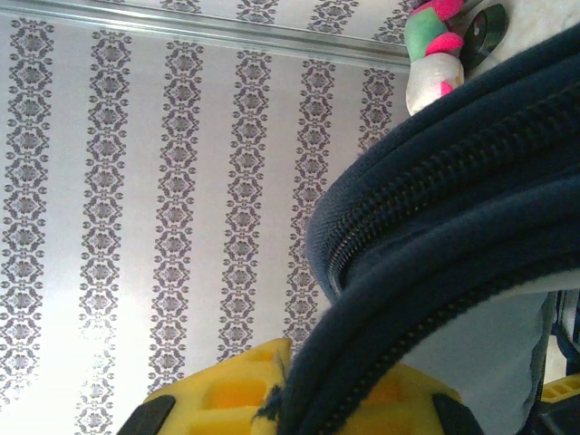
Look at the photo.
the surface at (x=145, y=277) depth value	0.703 m
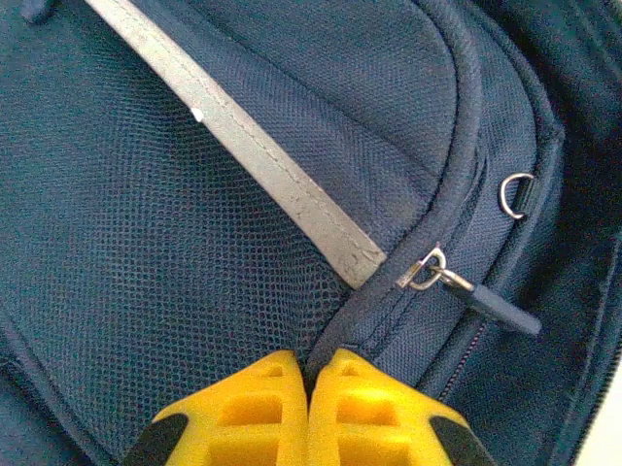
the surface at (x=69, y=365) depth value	0.111 m
